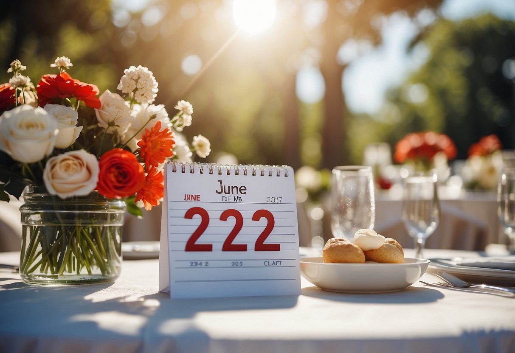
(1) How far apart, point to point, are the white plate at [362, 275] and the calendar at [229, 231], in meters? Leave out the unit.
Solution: 0.177
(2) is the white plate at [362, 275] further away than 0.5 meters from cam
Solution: Yes.
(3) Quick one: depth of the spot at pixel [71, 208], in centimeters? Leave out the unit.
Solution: 95.8
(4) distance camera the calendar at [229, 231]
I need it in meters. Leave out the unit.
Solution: 0.925
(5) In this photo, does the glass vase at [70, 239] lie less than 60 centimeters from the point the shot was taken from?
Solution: No.
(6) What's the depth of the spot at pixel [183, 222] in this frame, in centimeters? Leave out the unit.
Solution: 90.8
